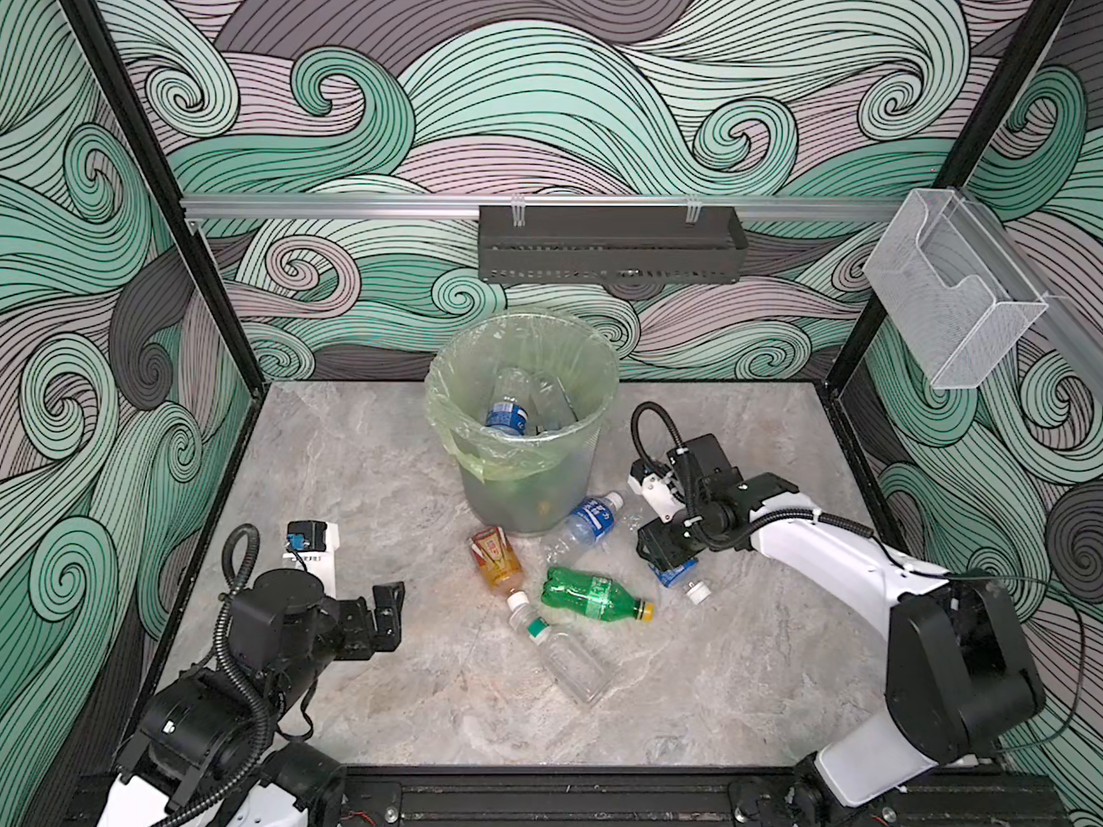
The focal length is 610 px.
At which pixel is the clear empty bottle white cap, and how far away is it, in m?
(567, 660), 0.883 m
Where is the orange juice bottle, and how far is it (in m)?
(501, 565), 0.913 m
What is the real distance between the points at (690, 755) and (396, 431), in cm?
71.7
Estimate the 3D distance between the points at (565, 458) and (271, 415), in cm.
65.8
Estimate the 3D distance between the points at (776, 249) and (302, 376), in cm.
93.5
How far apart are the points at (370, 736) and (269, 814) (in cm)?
20.8
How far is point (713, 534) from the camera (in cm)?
67.1
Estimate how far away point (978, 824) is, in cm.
74.7
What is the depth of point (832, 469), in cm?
110.4
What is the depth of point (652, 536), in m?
0.80
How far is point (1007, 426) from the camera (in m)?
0.85
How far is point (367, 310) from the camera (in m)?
1.15
